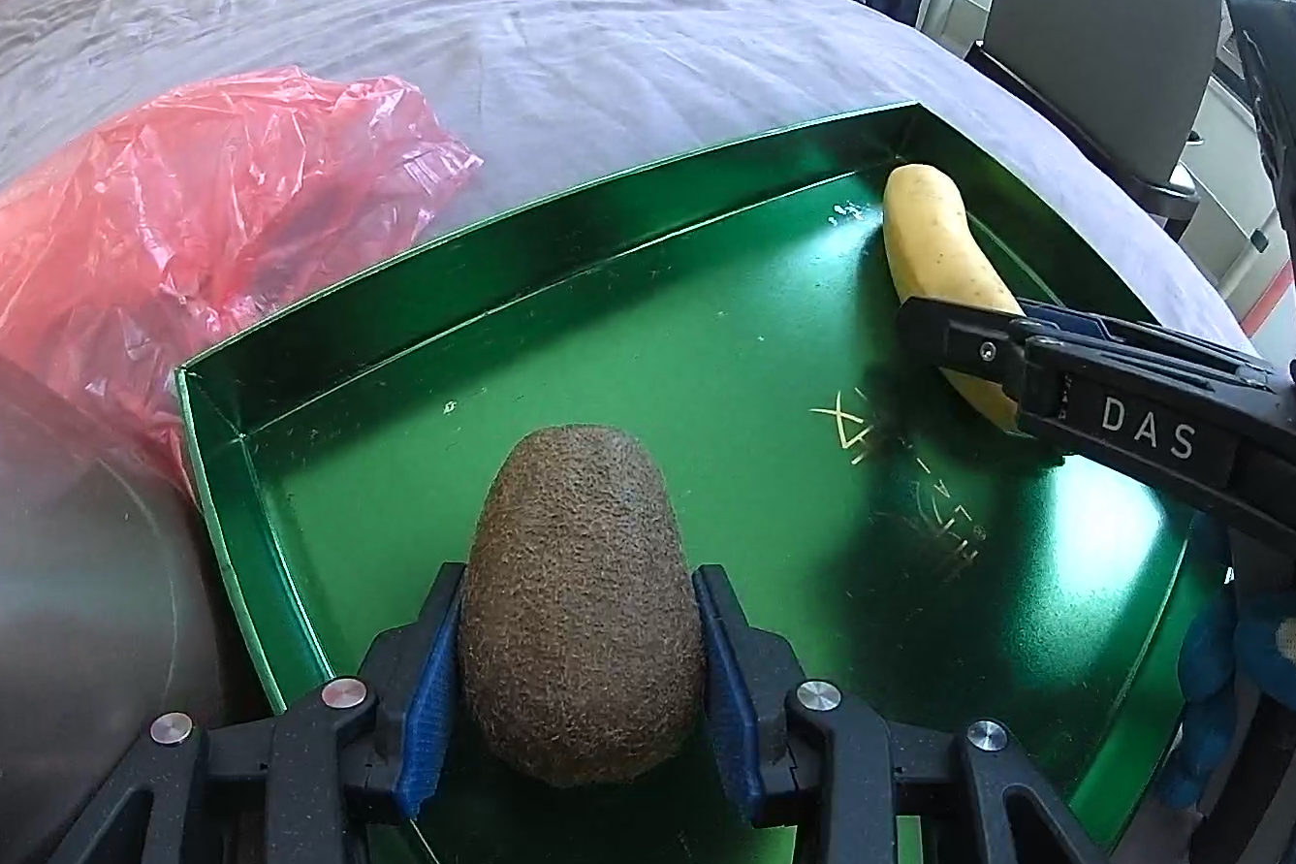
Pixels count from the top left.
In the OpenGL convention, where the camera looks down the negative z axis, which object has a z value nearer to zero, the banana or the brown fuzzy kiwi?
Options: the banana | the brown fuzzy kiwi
the brown fuzzy kiwi
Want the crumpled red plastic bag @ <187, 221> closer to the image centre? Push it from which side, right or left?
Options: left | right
left
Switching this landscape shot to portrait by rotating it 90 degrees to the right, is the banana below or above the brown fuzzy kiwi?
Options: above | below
below
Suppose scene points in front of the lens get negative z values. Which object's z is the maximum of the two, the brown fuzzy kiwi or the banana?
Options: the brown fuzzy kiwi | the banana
the brown fuzzy kiwi
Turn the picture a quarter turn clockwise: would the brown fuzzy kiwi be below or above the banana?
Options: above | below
above
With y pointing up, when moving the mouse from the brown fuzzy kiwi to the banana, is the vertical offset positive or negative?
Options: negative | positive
positive
